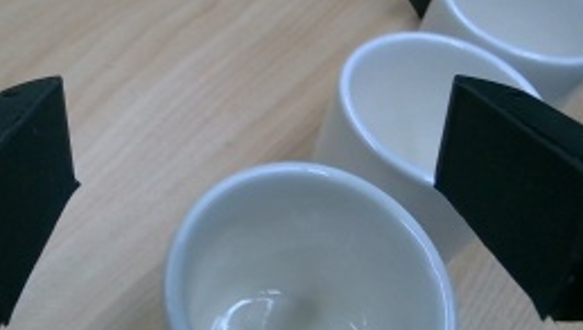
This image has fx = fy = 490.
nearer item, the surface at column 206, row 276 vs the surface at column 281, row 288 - The surface at column 206, row 276
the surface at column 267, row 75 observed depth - 0.242 m
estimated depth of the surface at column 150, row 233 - 0.184 m
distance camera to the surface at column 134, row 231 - 0.183 m
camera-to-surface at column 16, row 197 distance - 0.076 m
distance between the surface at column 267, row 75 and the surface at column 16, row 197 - 0.177 m
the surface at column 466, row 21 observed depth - 0.179 m
